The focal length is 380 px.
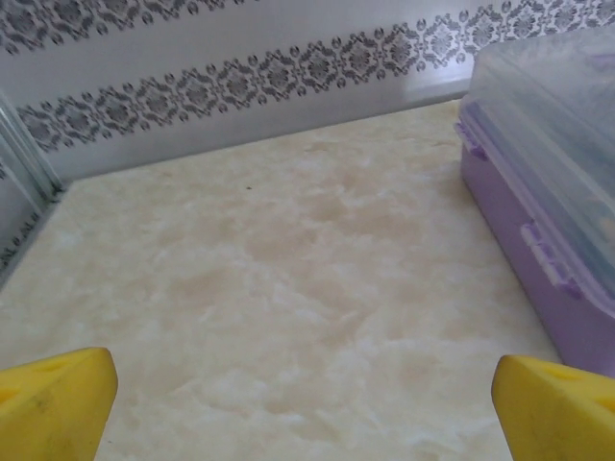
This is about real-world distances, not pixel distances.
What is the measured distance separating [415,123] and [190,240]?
0.331 m

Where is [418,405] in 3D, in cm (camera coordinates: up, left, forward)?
(-10.5, -7.1, 22.8)

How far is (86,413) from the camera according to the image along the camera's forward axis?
0.083 metres

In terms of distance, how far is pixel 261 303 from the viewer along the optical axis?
12.32 inches

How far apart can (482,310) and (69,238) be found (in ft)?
1.443

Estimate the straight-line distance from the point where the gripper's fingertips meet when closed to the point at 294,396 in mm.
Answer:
169

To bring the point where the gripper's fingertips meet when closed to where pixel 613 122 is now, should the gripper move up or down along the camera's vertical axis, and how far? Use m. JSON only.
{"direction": "up", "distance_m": 0.095}

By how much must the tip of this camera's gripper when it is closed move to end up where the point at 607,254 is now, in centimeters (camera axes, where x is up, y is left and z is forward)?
(2.4, -15.0, 9.0)

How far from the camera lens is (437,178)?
0.405m

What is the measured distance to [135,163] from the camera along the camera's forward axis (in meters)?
0.592

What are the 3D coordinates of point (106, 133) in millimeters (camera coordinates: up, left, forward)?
(149, 291, 560)

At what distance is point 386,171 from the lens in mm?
430

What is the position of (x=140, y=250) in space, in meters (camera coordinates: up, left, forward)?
(-0.018, 0.170, 0.399)

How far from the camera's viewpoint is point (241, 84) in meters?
0.540

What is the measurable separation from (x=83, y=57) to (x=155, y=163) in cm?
16.2

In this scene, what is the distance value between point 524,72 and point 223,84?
39.5 cm

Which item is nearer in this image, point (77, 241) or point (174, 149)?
point (77, 241)

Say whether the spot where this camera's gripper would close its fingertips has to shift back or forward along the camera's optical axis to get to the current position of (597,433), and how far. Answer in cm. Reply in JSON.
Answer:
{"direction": "back", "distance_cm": 3.1}

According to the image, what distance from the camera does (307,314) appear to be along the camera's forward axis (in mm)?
296

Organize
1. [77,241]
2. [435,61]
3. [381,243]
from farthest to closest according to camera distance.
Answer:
[435,61], [77,241], [381,243]

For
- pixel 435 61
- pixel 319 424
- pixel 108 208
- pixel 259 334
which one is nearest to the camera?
pixel 319 424

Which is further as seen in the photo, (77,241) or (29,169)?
(29,169)

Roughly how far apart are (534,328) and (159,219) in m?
0.379

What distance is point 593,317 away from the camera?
192 mm

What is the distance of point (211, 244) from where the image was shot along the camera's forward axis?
0.385m

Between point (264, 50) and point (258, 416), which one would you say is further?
point (264, 50)

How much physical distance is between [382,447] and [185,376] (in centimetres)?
14.4
